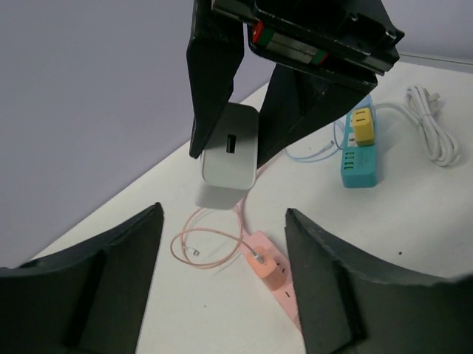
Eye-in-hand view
Operator: If the teal USB charger were picked up and set down at the white plug at pixel (229, 158), which way would it have moved across the image: left or right?
Robot: left
Operator: Judging by the image, which way, down or up, should the brown two-pin plug at pixel (268, 272) go to reach the teal USB charger?
Robot: up
Operator: Going by the image alone, is the teal USB charger on the right or the left of the brown two-pin plug at pixel (268, 272)?
Robot: right
Operator: If the gripper moves 30 cm forward, will its fingertips undershoot the teal USB charger? Write 1 for yes and 0 for no.
Robot: 0
Operator: Looking at the picture, is the brown two-pin plug at pixel (268, 272) down or up from the white plug at pixel (229, 158)? Just say which.
Robot: down
Operator: To end up at the brown two-pin plug at pixel (268, 272), does the white plug at pixel (229, 158) have to move farther from the camera or closer to it?
Robot: farther
